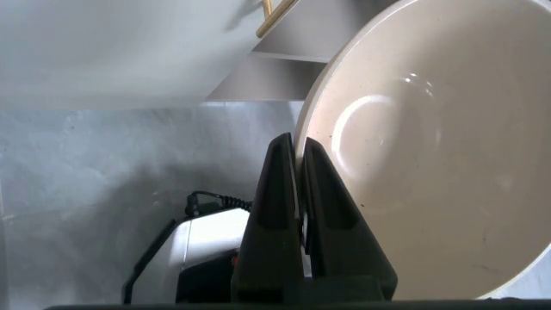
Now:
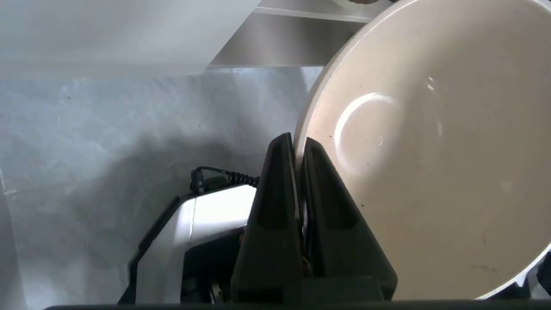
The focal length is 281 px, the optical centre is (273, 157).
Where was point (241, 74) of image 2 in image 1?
[233, 107]
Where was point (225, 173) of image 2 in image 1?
[218, 197]
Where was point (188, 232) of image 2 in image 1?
[183, 254]
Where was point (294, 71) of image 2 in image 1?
[282, 105]
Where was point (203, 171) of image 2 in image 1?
[198, 196]
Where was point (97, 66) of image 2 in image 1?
[105, 99]
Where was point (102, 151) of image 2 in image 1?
[100, 177]
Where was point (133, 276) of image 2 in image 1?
[127, 298]
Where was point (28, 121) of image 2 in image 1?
[32, 149]
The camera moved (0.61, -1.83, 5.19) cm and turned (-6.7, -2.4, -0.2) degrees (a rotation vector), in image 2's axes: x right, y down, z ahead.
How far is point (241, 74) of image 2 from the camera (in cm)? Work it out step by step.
In image 1: (233, 107)
Lens distortion: small
Without the rotation = (233, 107) rotated by (6.7, 2.4, 0.2) degrees = (244, 72)
Disparity in x = 244 - 241 = 3 px, too small to triangulate
Depth ~ 86.7 cm
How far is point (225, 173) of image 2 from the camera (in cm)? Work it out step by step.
In image 1: (218, 197)
Lens distortion: small
Without the rotation = (218, 197) rotated by (6.7, 2.4, 0.2) degrees = (231, 164)
Disparity in y = 164 - 173 = -9 px, too small to triangulate
Depth ~ 60.4 cm
